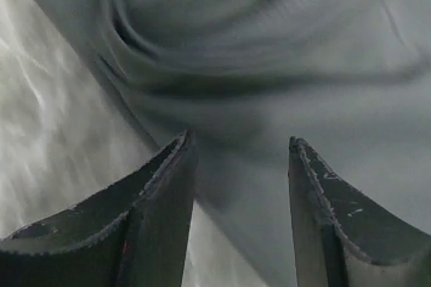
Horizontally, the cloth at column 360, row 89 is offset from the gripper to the right.
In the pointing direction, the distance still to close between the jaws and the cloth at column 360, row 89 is 6.2cm.
